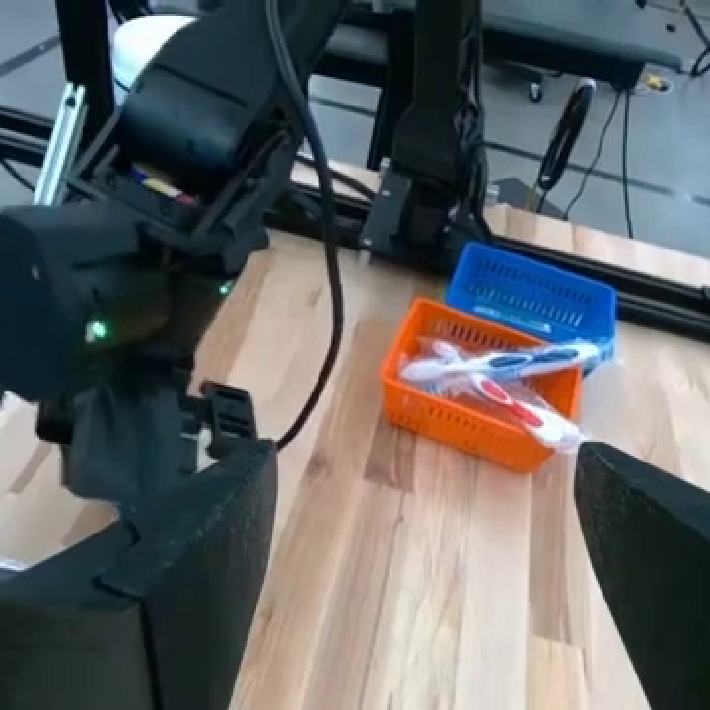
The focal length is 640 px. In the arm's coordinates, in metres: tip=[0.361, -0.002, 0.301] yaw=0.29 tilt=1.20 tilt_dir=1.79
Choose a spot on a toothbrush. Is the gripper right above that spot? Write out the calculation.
Toothbrush: at (505, 365)
Going straight down, the gripper lands: below the picture
Offset right in the picture: about 0.142 m
Offset up in the picture: about 0.304 m
Picture right, in the arm's axes = (cos(yaw), sin(yaw)) = (cos(0.29), sin(0.29)) = (0.958, 0.286)
Picture up, in the arm's axes = (-sin(yaw), cos(yaw)) = (-0.286, 0.958)
Move = offset right * picture right + offset up * picture up = 0.142 * (0.958, 0.286) + 0.304 * (-0.286, 0.958) = (0.049, 0.332) m
New position = tip + move = (0.361, -0.002) + (0.049, 0.332) = (0.410, 0.330) m
Length of the move = sqrt(0.049^2 + 0.332^2) = 0.336 m
Lined up (within 0.02 m)? 0.336 >= 0.02, so no
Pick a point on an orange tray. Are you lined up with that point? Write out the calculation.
Orange tray: at (442, 421)
Going straight down, the gripper lands: below the picture
Offset right in the picture: about 0.095 m
Offset up in the picture: about 0.266 m
Picture right, in the arm's axes = (cos(yaw), sin(yaw)) = (cos(0.29), sin(0.29)) = (0.958, 0.286)
Picture up, in the arm's axes = (-sin(yaw), cos(yaw)) = (-0.286, 0.958)
Move = offset right * picture right + offset up * picture up = 0.095 * (0.958, 0.286) + 0.266 * (-0.286, 0.958) = (0.015, 0.282) m
New position = tip + move = (0.361, -0.002) + (0.015, 0.282) = (0.376, 0.280) m
Length of the move = sqrt(0.015^2 + 0.282^2) = 0.282 m
Lined up (within 0.02 m)? 0.282 >= 0.02, so no
